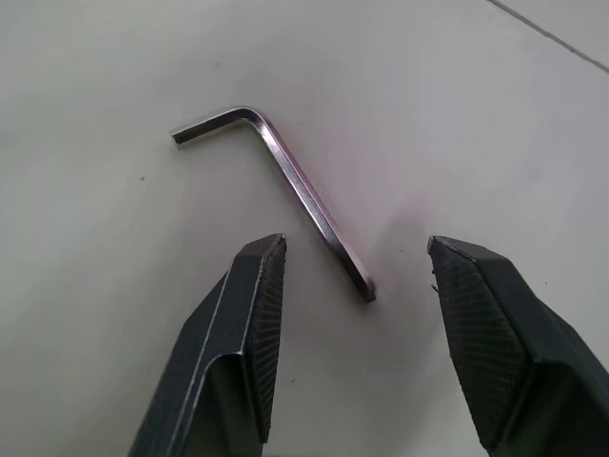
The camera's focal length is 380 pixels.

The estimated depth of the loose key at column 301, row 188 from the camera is 11.0 cm.
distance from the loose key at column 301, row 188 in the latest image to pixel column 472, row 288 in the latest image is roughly 5.4 cm
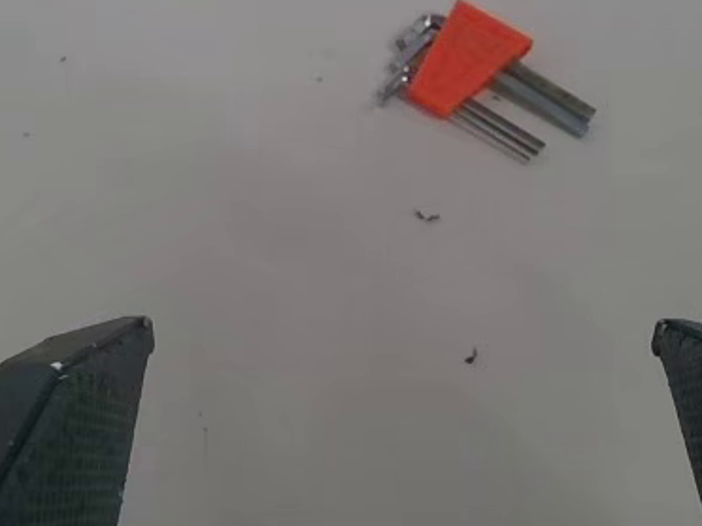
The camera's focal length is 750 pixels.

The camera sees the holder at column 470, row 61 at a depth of 23.8 cm.
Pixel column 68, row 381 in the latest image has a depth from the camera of 7.3 cm.
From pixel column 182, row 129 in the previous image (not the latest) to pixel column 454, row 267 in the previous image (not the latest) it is 8.5 cm.
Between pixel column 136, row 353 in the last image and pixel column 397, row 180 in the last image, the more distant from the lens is pixel column 397, row 180 in the last image.
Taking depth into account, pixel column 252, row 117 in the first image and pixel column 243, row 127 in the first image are 0.4 cm apart.
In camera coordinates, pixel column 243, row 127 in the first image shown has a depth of 11.7 cm.
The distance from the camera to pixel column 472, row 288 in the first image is 7.5 cm.
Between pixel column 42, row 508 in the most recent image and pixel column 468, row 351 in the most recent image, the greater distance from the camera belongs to pixel column 468, row 351 in the most recent image.
